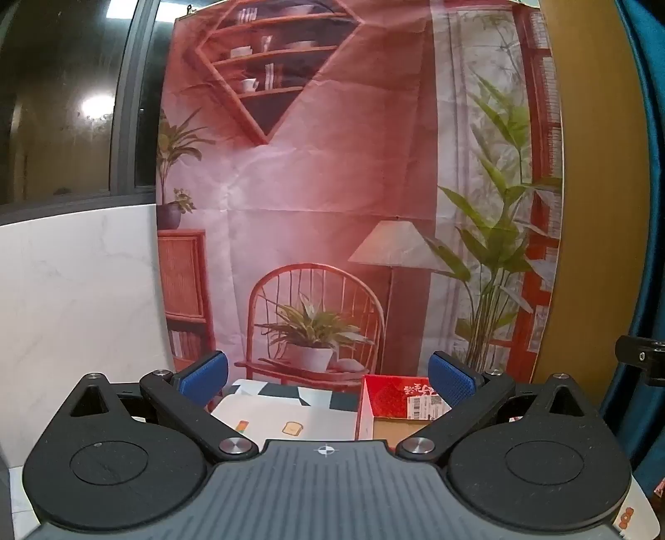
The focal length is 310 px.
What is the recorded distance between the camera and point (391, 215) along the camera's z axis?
0.787 meters

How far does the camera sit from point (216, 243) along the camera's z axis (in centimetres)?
89.1

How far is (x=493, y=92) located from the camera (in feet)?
2.120

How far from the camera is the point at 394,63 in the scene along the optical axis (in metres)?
0.669

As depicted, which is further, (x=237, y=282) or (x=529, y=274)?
(x=237, y=282)

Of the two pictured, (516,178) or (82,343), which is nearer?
(516,178)

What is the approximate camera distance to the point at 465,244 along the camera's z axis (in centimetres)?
77.0

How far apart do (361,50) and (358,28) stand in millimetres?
81

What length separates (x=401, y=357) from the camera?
0.887 meters

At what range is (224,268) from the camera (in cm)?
90.7

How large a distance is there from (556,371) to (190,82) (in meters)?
1.475

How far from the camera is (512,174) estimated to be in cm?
69.5

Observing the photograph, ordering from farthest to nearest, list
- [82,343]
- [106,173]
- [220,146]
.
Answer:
1. [106,173]
2. [82,343]
3. [220,146]

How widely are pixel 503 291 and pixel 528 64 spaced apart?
0.691 m

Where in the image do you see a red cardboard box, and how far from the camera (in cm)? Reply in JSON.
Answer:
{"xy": [395, 401], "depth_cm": 65.4}

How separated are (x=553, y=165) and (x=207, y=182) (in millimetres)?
1010

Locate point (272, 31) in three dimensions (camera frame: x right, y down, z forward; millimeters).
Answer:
(-160, -731, 688)

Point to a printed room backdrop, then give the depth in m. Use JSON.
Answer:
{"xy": [333, 187], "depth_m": 0.795}

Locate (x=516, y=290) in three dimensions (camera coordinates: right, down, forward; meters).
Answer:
(0.539, 0.030, 0.770)

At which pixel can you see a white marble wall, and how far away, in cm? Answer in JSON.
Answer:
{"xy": [75, 291], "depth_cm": 86.0}

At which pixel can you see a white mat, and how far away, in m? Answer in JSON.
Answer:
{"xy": [287, 418], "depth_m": 0.693}
